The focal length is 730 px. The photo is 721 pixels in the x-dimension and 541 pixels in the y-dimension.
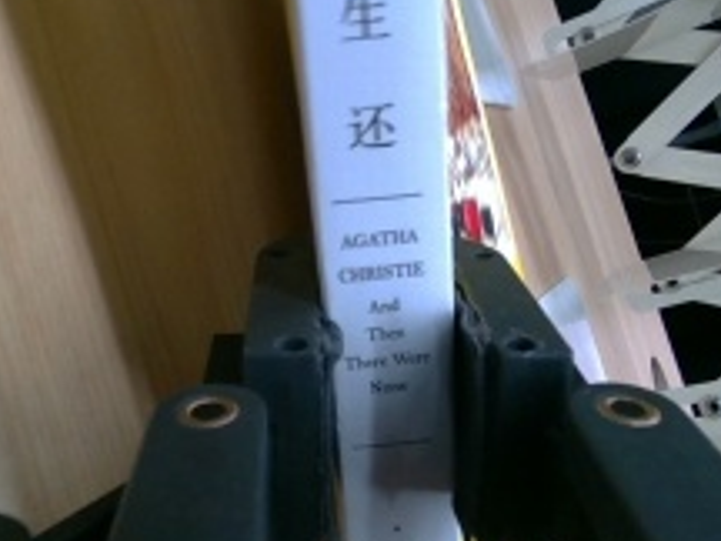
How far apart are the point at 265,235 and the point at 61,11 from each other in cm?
5.8

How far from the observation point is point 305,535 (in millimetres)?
79

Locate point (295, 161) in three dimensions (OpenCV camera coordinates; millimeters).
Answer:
(-15, -25, 166)

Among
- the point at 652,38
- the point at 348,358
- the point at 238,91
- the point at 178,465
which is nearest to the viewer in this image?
the point at 178,465

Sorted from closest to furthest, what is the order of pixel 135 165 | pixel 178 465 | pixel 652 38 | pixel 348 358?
1. pixel 178 465
2. pixel 348 358
3. pixel 135 165
4. pixel 652 38

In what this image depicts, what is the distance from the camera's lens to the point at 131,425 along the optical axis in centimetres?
10.9

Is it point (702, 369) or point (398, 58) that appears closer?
point (398, 58)

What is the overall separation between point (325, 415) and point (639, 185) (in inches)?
78.91

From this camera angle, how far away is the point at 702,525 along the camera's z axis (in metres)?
0.056

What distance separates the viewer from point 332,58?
0.076 meters

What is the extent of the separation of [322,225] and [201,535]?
38mm

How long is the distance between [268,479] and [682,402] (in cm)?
31.1

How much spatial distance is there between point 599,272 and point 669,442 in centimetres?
35.5

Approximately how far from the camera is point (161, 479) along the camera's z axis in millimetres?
59

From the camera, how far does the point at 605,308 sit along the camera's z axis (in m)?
0.396

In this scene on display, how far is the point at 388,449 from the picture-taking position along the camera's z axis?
0.289 feet

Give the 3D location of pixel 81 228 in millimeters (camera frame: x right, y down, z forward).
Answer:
(-43, -6, 109)

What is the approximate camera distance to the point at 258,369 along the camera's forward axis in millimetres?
75

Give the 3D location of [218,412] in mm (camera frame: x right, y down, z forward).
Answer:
(-14, 14, 71)

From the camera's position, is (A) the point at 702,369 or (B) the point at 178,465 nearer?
(B) the point at 178,465

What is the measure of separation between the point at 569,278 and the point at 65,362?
0.279m

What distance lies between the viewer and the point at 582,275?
1.221ft

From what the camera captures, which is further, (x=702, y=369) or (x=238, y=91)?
(x=702, y=369)
